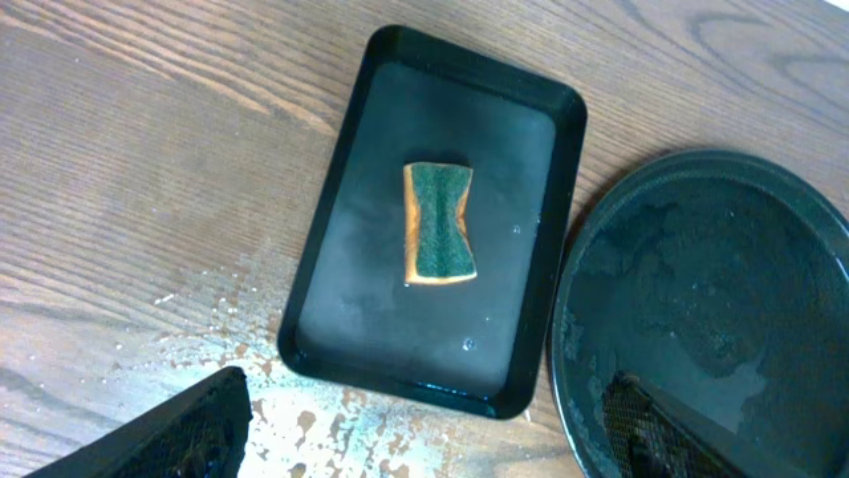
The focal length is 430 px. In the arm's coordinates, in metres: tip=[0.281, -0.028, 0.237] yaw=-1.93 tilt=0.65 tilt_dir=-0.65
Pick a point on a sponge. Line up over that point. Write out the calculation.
Sponge: at (438, 256)
Going straight down, the gripper lands at: (358, 334)
Gap right in the picture ≈ 0.055 m
Gap up in the picture ≈ 0.057 m
Picture right, in the arm's axes = (cos(yaw), sin(yaw)) = (cos(-1.93), sin(-1.93)) = (-0.352, -0.936)
Picture up, in the arm's axes = (-sin(yaw), cos(yaw)) = (0.936, -0.352)
Move = gap right × picture right + gap up × picture up = 0.055 × (-0.352, -0.936) + 0.057 × (0.936, -0.352) = (0.034, -0.072) m
Goal = tip + move = (0.281, -0.028) + (0.034, -0.072) = (0.315, -0.100) m
Length of the move = √(0.034² + (-0.072)²) = 0.080 m
Lined up before moving (within 0.02 m)? 0.080 ≥ 0.02, so no
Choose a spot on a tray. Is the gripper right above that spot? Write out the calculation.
Tray: at (438, 345)
Going straight down, the gripper lands at: (358, 334)
Gap right in the picture ≈ 0.063 m
Gap up in the picture ≈ -0.009 m
Picture right, in the arm's axes = (cos(yaw), sin(yaw)) = (cos(-1.93), sin(-1.93)) = (-0.352, -0.936)
Picture up, in the arm's axes = (-sin(yaw), cos(yaw)) = (0.936, -0.352)
Move = gap right × picture right + gap up × picture up = 0.063 × (-0.352, -0.936) + (-0.009) × (0.936, -0.352) = (-0.031, -0.056) m
Goal = tip + move = (0.281, -0.028) + (-0.031, -0.056) = (0.250, -0.084) m
Length of the move = √((-0.031)² + (-0.056)²) = 0.064 m
Lined up (within 0.02 m)? 0.064 ≥ 0.02, so no
